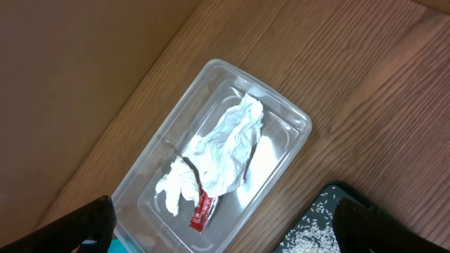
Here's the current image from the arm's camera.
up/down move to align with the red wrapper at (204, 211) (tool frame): down 9 inches
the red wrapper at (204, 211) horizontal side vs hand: left
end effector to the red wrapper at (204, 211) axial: 9 inches
